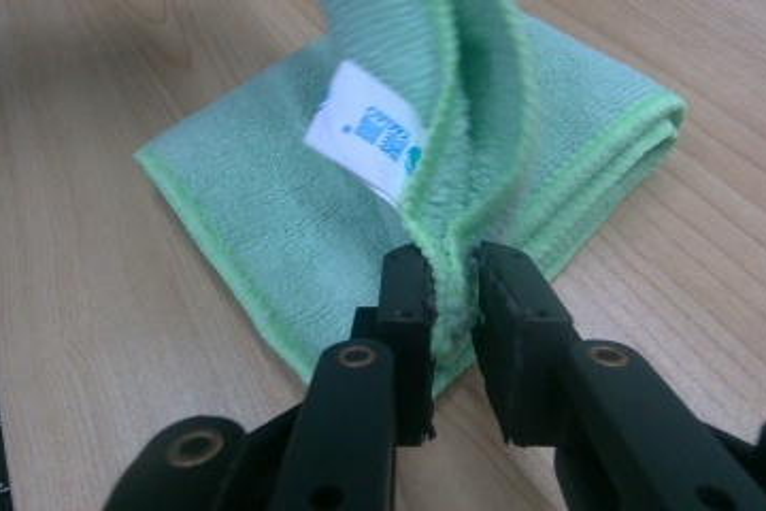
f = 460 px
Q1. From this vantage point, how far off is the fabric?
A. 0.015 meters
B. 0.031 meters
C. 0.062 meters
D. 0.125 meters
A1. D

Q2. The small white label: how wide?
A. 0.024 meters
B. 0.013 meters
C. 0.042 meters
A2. A

